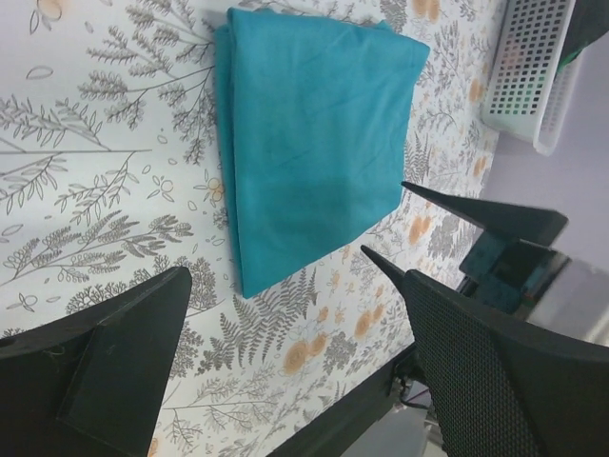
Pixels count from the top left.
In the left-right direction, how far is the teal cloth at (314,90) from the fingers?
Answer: Right by 14 millimetres
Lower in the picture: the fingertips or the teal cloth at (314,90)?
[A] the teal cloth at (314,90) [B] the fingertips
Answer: B
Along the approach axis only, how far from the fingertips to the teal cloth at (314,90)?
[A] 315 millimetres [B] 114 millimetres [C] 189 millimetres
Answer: C
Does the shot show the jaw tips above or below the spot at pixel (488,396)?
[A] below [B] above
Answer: B
